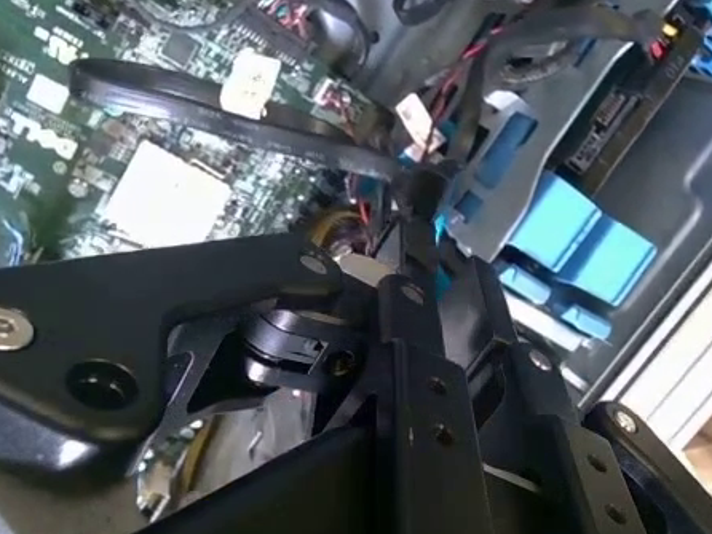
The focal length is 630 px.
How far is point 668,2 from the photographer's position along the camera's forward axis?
0.182 m

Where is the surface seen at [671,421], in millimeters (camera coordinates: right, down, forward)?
(255, 125, 483)

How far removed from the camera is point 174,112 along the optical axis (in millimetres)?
167

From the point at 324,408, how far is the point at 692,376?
0.450m

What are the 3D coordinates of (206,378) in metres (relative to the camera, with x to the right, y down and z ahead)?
(-0.023, 0.018, 0.100)

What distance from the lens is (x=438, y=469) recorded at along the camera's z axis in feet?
0.245

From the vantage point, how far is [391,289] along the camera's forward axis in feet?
0.379

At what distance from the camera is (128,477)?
0.070 metres

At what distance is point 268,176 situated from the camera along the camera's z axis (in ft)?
1.033

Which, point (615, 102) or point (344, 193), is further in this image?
point (344, 193)

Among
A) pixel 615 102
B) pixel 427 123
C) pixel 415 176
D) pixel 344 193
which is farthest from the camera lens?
pixel 344 193

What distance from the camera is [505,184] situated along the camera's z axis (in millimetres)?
218

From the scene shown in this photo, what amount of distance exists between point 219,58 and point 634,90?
181mm

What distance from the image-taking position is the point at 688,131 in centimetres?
25.0

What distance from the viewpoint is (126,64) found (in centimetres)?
17.8

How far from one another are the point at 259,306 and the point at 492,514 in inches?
1.80

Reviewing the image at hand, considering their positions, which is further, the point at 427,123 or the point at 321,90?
the point at 321,90

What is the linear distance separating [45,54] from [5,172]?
0.179 feet

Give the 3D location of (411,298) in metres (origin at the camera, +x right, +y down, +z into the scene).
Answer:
(0.010, 0.006, 0.116)

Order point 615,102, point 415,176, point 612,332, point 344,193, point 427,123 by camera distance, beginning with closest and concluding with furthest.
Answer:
point 415,176
point 615,102
point 612,332
point 427,123
point 344,193

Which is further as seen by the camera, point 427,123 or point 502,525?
point 427,123

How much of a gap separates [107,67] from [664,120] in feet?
0.713

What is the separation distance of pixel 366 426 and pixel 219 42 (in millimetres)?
239
